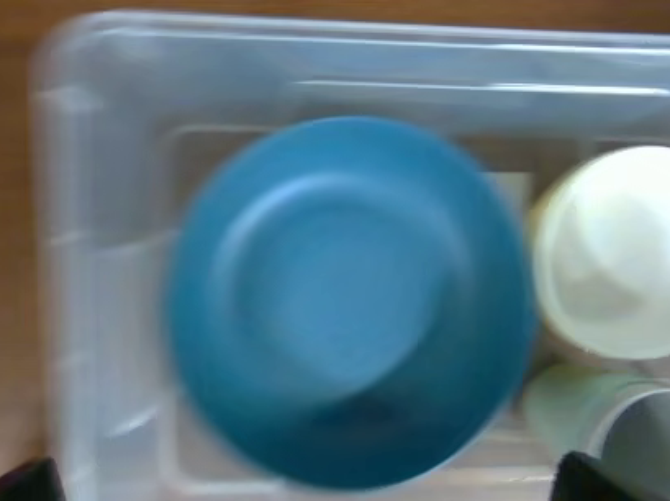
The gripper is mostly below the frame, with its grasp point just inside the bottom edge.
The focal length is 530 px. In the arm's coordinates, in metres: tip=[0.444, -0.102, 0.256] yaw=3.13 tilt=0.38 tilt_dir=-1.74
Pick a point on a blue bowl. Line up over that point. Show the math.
Blue bowl: at (351, 302)
Spot straight below the gripper: (288, 320)
Error right in the picture ~ 0.039 m
Error up in the picture ~ 0.010 m
Picture right, in the arm's axes = (cos(yaw), sin(yaw)) = (cos(3.13), sin(3.13)) = (-1.000, 0.012)
Picture up, in the arm's axes = (-sin(yaw), cos(yaw)) = (-0.012, -1.000)
Move = error right * picture right + error up * picture up = 0.039 * (-1.000, 0.012) + 0.010 * (-0.012, -1.000) = (-0.039, -0.010) m
Goal = tip + move = (0.444, -0.102) + (-0.039, -0.010) = (0.405, -0.112) m
Length of the move = sqrt((-0.039)**2 + (-0.010)**2) = 0.040 m
Lined up to begin with (within 0.02 m)? 0.040 >= 0.02, so no
